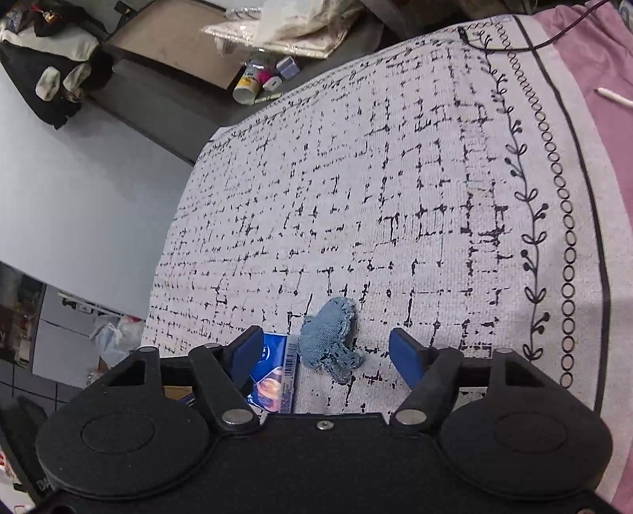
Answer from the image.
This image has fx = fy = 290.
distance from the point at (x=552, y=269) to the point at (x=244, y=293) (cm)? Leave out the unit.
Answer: 29.7
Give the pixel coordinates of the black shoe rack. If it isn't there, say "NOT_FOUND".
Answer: NOT_FOUND
